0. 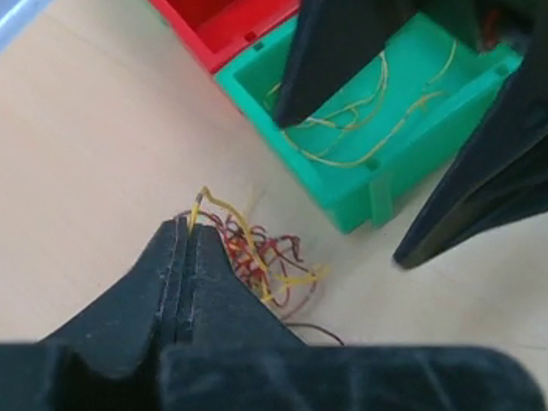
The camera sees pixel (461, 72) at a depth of 0.431 m.
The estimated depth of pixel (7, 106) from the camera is 0.510 m.
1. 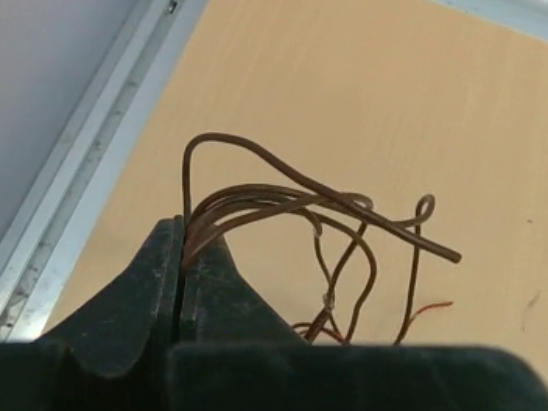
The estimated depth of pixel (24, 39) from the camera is 0.276 m.
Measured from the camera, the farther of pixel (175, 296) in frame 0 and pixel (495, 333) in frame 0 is pixel (495, 333) in frame 0.
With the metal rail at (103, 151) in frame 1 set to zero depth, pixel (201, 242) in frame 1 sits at -0.207 m.
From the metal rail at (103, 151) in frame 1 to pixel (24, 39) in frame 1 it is 0.078 m.
